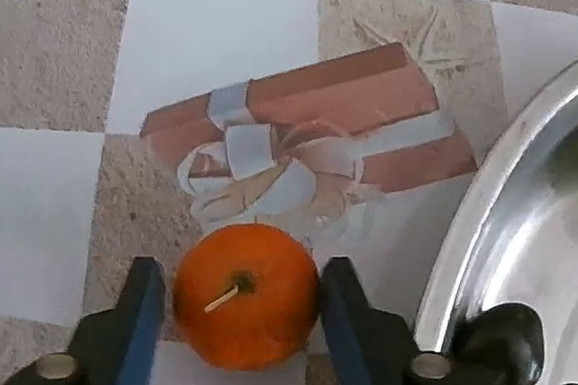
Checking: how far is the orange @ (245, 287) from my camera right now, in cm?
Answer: In camera coordinates, the orange @ (245, 287) has a depth of 11.1 cm.
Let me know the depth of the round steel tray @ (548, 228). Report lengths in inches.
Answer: From the viewpoint of this photo, the round steel tray @ (548, 228) is 5.3 in away.
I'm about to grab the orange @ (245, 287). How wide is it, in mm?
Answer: The orange @ (245, 287) is approximately 34 mm in width.
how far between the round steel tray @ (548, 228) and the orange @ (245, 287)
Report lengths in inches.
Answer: The actual distance between the round steel tray @ (548, 228) and the orange @ (245, 287) is close to 3.9 in.
